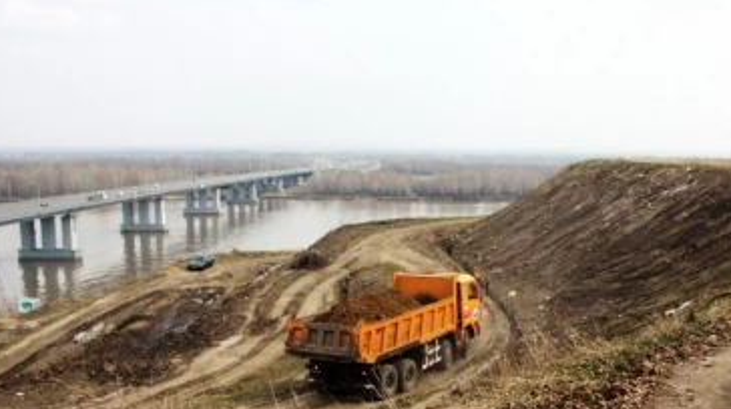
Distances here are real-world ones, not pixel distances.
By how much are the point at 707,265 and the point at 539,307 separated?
6.35 m

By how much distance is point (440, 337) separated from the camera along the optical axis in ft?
66.0

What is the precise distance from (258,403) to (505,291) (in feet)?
51.1

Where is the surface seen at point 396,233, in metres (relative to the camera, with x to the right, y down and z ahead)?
(2.05, 1.90, 47.36)

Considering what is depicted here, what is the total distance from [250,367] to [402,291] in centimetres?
558

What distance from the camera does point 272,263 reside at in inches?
1761

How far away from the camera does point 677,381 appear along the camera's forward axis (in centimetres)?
1007

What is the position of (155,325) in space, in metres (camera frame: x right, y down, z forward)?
(-8.48, 4.96, 30.23)

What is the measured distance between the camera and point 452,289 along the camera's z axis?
20902mm

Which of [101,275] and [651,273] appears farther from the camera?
[101,275]

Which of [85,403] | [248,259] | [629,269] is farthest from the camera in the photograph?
[248,259]

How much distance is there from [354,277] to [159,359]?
1211 cm

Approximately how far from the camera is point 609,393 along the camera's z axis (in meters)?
9.68

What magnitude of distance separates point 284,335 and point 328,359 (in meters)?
10.0

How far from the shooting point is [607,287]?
24394 millimetres

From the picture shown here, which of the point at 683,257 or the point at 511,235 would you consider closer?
the point at 683,257

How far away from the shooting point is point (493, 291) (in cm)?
3170

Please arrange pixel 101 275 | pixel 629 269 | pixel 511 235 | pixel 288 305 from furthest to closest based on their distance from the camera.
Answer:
pixel 101 275, pixel 511 235, pixel 288 305, pixel 629 269

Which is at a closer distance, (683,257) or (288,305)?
(683,257)

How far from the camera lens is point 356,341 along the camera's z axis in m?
16.6

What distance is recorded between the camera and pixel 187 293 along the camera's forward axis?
34.4m

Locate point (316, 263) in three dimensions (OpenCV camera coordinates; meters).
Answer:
(-2.58, 3.18, 39.35)

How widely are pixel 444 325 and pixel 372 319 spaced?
312 cm
